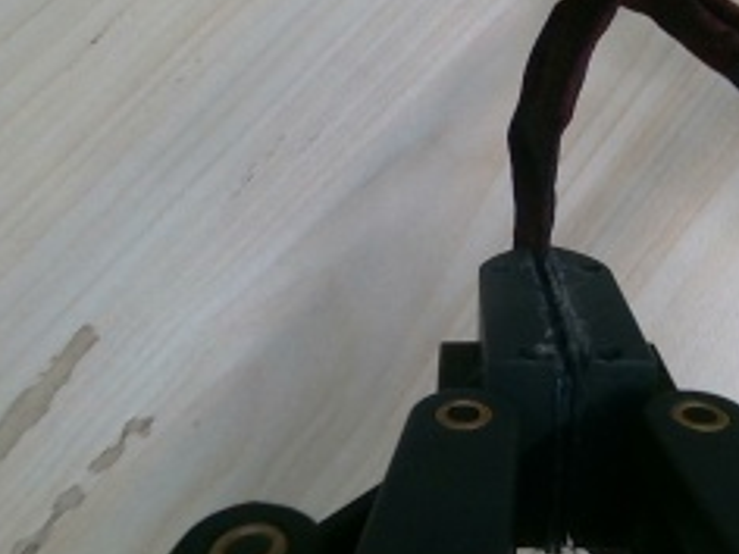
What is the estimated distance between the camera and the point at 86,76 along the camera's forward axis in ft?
0.633

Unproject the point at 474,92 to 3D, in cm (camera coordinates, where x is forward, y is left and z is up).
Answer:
(17.9, -2.8, 4.9)

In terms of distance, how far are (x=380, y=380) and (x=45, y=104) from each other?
11.5 cm

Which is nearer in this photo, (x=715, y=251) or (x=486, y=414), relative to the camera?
(x=486, y=414)

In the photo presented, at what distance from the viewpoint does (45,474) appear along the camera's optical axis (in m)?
0.179

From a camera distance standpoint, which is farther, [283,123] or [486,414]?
[283,123]

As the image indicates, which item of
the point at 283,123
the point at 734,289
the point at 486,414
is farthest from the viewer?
the point at 283,123

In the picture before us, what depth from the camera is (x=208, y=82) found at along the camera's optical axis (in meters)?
0.188

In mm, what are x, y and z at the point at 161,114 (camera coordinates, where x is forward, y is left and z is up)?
(189, 54, 43)

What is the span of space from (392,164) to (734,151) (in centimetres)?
9.1

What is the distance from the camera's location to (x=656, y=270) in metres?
0.166

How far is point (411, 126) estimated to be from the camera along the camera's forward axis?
180 millimetres

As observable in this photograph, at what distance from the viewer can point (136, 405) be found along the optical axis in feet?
0.585

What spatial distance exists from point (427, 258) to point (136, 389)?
79 millimetres

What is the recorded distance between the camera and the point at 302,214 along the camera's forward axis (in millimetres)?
180

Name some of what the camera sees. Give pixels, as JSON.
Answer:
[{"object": "strap", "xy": [530, 151]}]

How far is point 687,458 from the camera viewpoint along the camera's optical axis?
0.063 metres

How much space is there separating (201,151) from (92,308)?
1.89 inches
